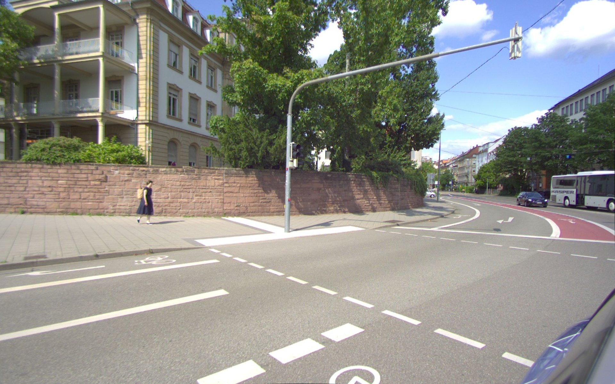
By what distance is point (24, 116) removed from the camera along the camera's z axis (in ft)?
84.6

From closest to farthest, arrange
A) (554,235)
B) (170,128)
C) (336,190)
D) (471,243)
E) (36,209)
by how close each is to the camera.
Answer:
(471,243) → (554,235) → (36,209) → (336,190) → (170,128)

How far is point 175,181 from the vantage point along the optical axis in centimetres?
1467

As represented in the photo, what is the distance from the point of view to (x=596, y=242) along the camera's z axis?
986cm

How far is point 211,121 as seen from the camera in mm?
16979

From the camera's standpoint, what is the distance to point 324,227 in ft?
42.9

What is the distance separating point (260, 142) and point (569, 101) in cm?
7615

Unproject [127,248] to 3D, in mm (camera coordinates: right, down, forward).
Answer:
(-4238, 1404, 7687)

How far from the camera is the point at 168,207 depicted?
14.6 metres

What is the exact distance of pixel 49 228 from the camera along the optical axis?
10.1m

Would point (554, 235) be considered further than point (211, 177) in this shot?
No

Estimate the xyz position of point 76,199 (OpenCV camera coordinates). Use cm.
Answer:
(-991, 46, 1388)

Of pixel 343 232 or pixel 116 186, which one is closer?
pixel 343 232

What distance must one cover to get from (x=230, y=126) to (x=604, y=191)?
30.5 metres

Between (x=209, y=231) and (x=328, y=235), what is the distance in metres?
4.13

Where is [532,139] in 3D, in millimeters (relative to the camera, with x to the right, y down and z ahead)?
(43941, -9029, 60988)

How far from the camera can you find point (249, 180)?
1582 cm

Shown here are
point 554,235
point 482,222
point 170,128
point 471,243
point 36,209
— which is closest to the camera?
point 471,243

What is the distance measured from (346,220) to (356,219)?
0.79 m

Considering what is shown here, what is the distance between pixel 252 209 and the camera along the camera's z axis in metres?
15.9

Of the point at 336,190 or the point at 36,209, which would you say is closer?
the point at 36,209

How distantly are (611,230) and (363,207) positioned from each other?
11170 mm

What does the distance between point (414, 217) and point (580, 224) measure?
749 cm
